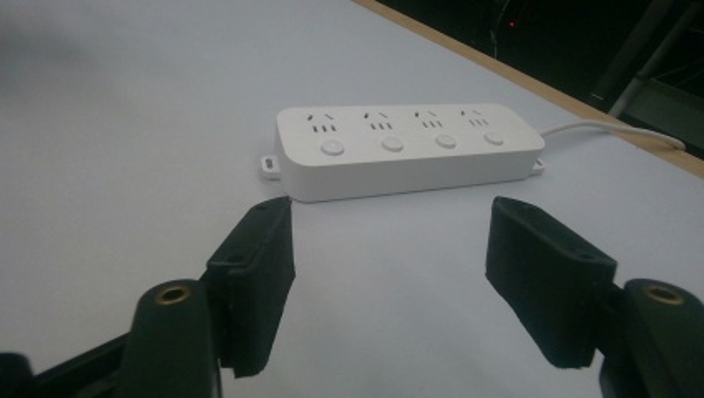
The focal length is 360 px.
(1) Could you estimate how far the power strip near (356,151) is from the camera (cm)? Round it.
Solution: 23cm
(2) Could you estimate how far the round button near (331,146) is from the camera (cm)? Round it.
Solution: 23cm
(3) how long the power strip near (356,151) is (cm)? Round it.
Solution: 21cm
